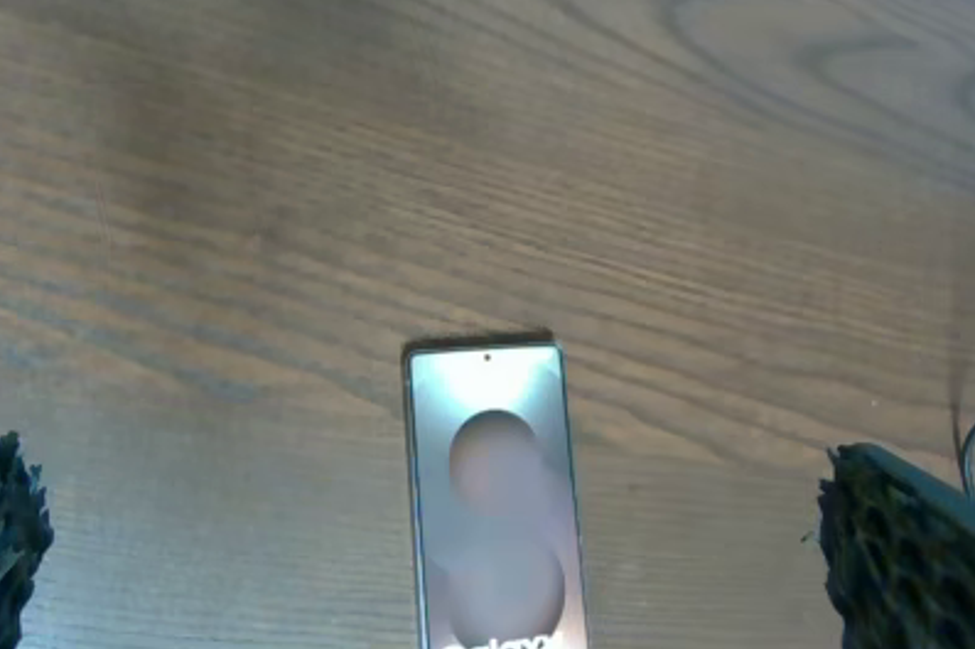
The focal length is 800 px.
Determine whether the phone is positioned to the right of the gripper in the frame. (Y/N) Y
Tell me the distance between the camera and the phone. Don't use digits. thirty-five centimetres
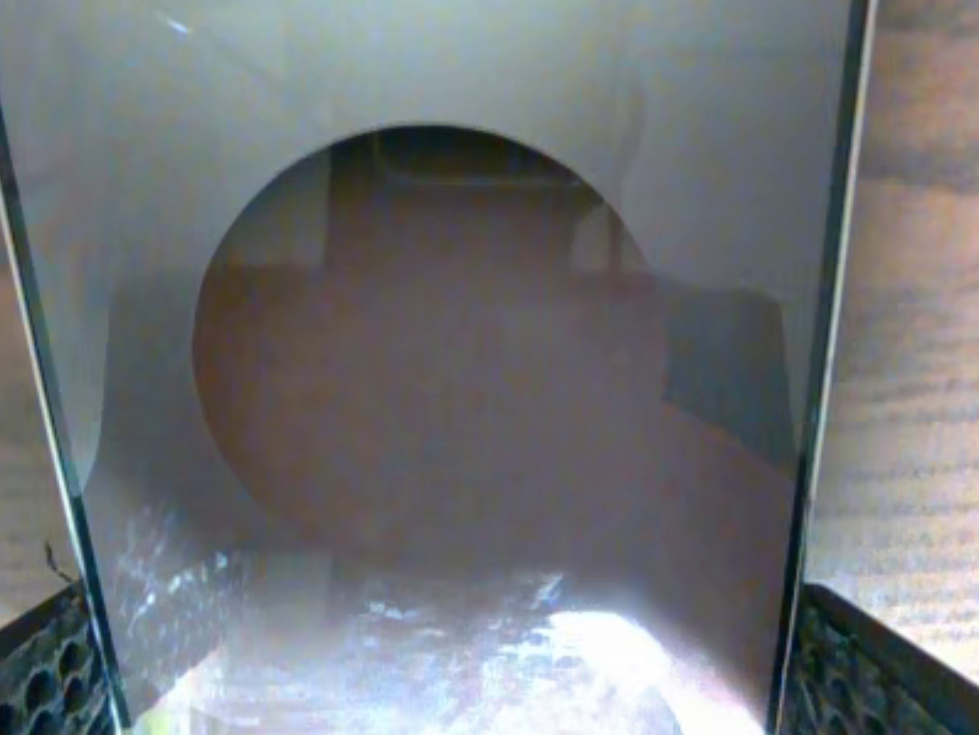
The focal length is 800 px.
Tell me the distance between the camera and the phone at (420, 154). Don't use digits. eight centimetres
